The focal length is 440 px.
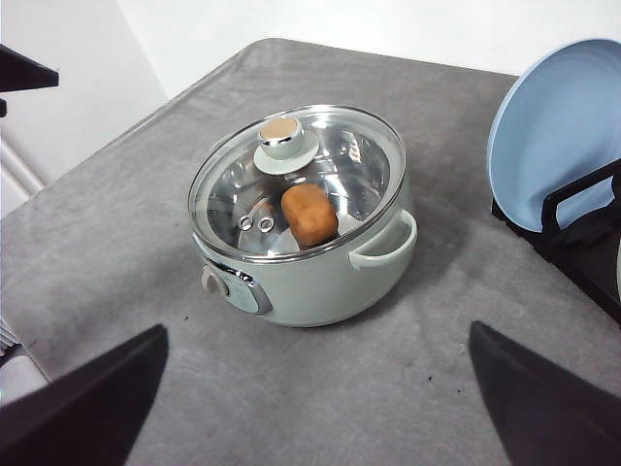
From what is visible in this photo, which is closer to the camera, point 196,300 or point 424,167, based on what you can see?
point 196,300

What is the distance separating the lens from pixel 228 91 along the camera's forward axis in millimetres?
922

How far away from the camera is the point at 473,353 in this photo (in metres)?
0.110

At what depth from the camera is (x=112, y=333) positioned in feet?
1.830

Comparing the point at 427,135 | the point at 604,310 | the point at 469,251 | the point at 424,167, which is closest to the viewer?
the point at 604,310

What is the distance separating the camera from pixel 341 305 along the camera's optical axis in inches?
17.48

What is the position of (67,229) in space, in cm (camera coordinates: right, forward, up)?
(-41.2, 72.2, 0.3)

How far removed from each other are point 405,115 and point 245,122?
0.968 ft

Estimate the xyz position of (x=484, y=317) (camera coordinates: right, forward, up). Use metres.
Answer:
(0.173, 0.461, -0.090)

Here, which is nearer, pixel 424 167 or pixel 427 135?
pixel 424 167

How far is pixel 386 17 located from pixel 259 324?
629mm

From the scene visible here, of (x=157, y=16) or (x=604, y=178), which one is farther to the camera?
(x=157, y=16)

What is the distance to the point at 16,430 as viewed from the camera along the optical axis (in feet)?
0.237

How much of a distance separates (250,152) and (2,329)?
428 mm

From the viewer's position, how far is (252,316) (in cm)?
52.7

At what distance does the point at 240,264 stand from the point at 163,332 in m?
0.299

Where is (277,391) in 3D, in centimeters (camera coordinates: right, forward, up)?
(-4.4, 45.7, -16.6)

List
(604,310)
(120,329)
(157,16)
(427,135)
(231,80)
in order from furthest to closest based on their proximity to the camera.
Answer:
(157,16)
(231,80)
(427,135)
(120,329)
(604,310)

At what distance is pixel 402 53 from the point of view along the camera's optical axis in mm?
859

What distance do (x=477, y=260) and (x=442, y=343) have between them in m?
0.115

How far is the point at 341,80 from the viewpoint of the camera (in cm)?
85.2

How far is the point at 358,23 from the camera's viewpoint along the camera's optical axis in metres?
0.878

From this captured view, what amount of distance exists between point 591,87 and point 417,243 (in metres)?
0.246
